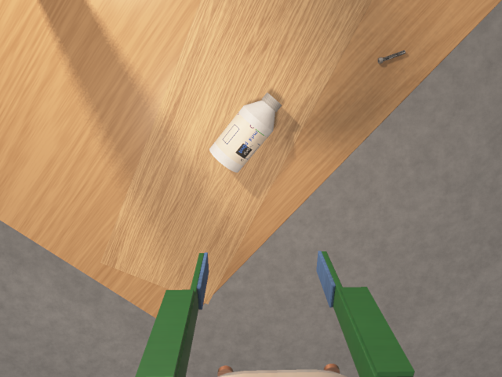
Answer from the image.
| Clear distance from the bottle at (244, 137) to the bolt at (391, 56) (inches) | 6.4 |
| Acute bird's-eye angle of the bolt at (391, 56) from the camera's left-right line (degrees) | 19 |
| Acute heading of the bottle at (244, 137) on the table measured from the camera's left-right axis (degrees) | 50 |
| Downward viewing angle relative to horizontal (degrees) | 71 |
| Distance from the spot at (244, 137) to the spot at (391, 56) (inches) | 10.1 |
